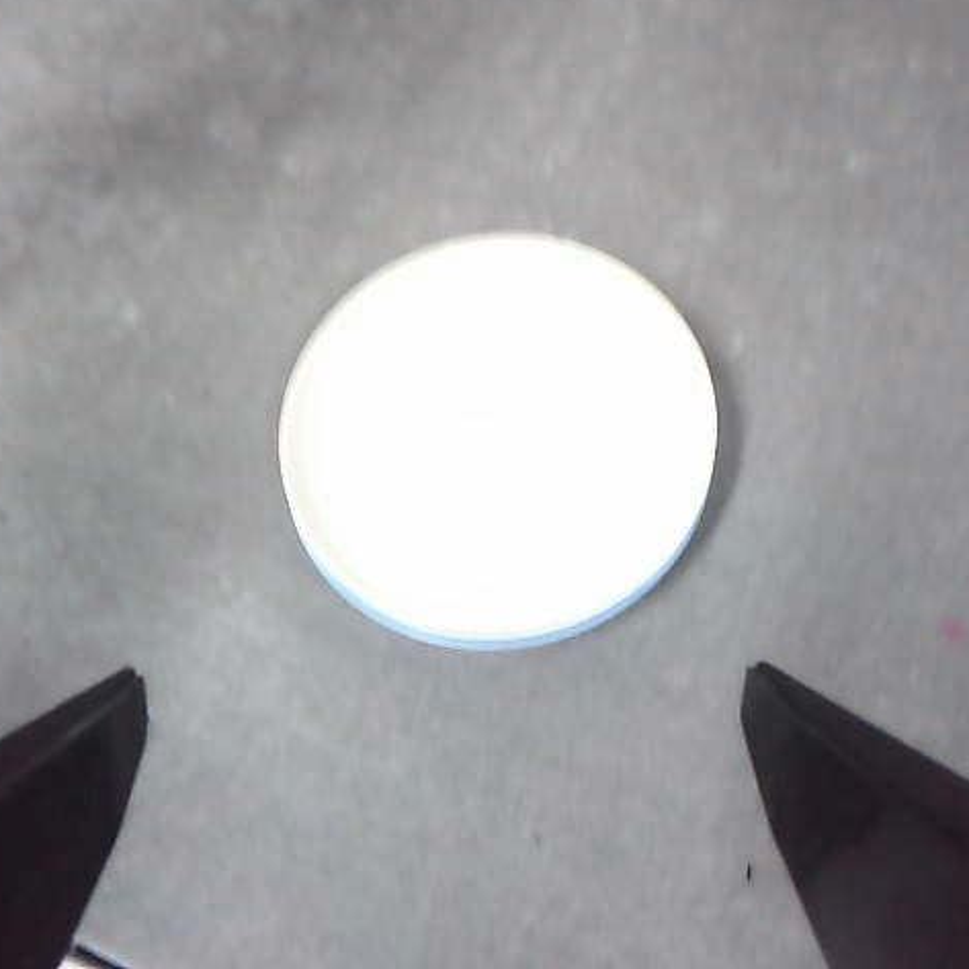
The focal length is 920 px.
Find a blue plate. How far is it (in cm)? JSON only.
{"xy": [449, 632], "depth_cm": 40.7}
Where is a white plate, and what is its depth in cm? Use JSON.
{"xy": [500, 435], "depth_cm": 46.3}
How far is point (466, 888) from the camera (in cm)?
37.1
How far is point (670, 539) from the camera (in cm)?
42.1
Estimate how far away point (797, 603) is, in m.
0.404
